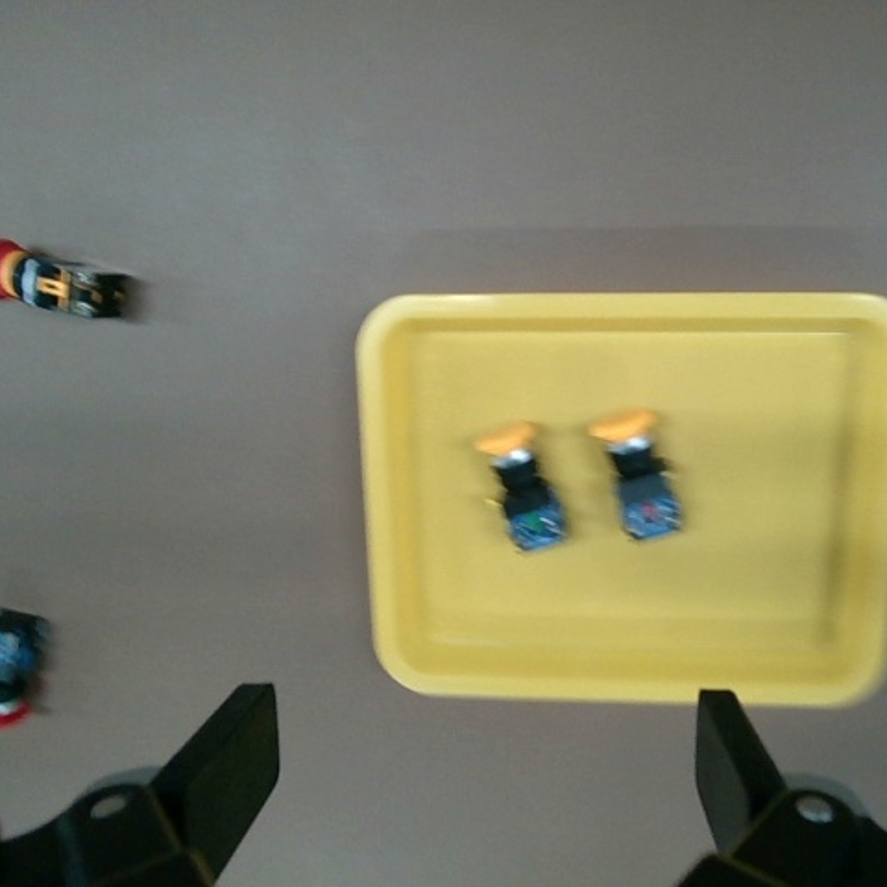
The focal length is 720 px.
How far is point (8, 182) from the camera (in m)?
0.46
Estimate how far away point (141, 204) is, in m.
0.45
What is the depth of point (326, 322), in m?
0.46
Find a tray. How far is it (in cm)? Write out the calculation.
Pixel: (815, 557)
Endpoints: (640, 294), (640, 701)
Apparent size = 701 - 294 = 407 px
Physical size ~ 26.4 cm
Depth = focal length * physical size / apparent size = 720 * 26.4 / 407 = 46.7 cm
